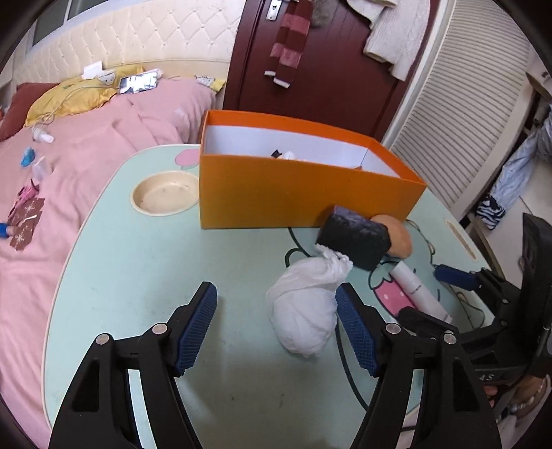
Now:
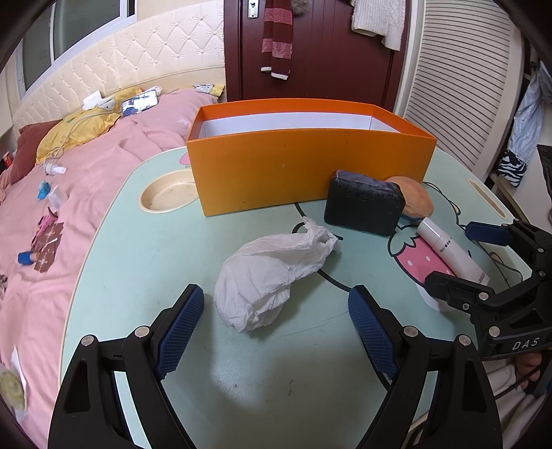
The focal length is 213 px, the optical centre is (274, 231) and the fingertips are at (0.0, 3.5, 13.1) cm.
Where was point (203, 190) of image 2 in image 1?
[205, 202]
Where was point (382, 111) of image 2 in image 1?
[381, 146]
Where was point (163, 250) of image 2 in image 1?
[156, 258]
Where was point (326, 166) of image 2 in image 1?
[324, 199]
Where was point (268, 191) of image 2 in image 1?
[266, 214]
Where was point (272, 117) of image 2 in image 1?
[276, 135]
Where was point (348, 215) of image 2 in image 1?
[338, 247]
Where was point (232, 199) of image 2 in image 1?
[232, 216]
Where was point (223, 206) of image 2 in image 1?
[221, 221]
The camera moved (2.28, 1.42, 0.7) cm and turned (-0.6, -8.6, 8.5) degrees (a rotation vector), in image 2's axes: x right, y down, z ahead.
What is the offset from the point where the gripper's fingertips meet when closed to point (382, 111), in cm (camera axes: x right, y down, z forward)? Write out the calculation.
Same point in image 1: (381, 146)
Lens distortion: too large to triangulate
Depth ≈ 23.0 cm
Right of the camera ≈ 14.8 cm
Down from the camera ≈ -16.5 cm
Offset = (right, down, depth) - fingertips = (14.8, -16.5, 23.0) - (0.0, 3.5, 13.1) = (14.8, -20.0, 9.9) cm
Would the fingertips close on that exact spot? no
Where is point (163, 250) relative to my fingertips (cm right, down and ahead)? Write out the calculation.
Same point in image 1: (156, 258)
Lens distortion: noticeable, but triangulation still works here
With the camera's turn undone = (156, 258) rotated by (0.6, 8.6, -8.5) degrees = (200, 268)
Parallax in x = 200 - 163 = 37 px
Pixels from centre = 200 - 274 = -74 px
Depth = (focal length × move right - pixels from centre × move ahead) / parallax = (213 × 2.28 - (-74) × 0.7) / 37 = (485.64 - (-51.8)) / 37 = 537.44 / 37 = 14.5 cm
Right of the camera ≈ -8.4 cm
Down from the camera ≈ 1.5 cm
Offset = (right, down, depth) - fingertips = (-8.4, 1.5, 14.5) - (0.0, 3.5, 13.1) = (-8.4, -2.0, 1.4) cm
Would the fingertips close on that exact spot? no
